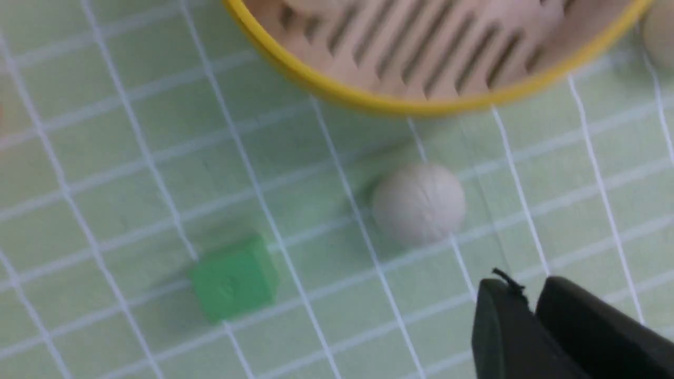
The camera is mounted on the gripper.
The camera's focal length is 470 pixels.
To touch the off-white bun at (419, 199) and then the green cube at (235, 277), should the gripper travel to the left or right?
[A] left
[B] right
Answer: [A] left
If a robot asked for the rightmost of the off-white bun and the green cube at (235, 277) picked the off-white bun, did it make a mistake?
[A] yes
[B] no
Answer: [B] no
